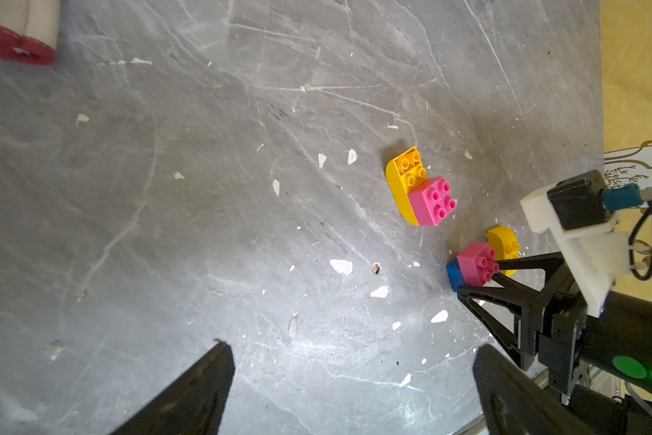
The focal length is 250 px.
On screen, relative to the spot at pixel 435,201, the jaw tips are lower.
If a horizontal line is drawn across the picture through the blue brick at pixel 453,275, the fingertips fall below it.
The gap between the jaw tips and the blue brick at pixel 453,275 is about 8 inches.
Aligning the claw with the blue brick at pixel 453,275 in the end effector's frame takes 5 inches to the right and 4 inches down.
